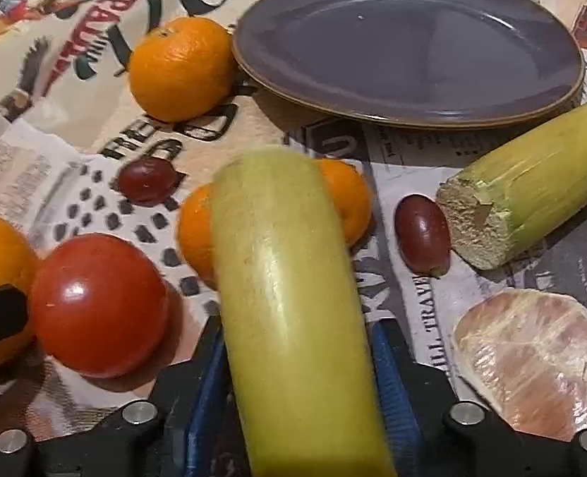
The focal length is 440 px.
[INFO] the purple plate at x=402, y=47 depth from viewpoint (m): 0.220
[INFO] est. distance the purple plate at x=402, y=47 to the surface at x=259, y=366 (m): 0.195
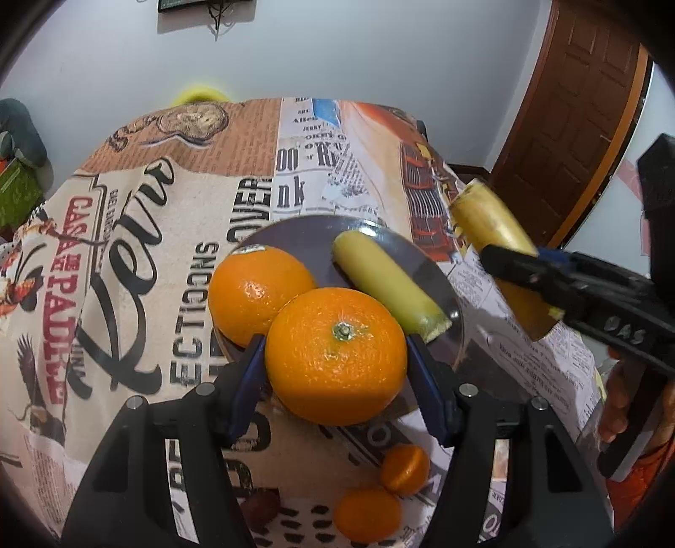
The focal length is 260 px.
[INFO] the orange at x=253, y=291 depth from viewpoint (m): 0.127
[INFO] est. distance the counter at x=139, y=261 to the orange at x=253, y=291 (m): 0.151
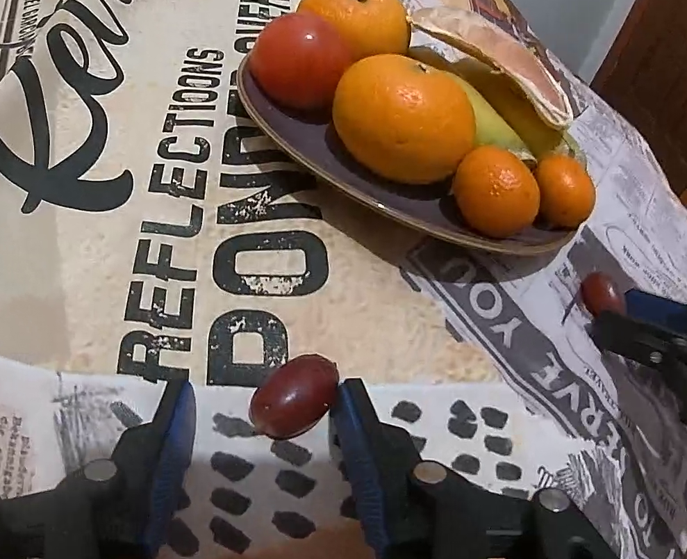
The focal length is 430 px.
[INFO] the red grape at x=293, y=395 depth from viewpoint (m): 0.113
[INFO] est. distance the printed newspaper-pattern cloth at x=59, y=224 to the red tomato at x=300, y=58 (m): 0.123
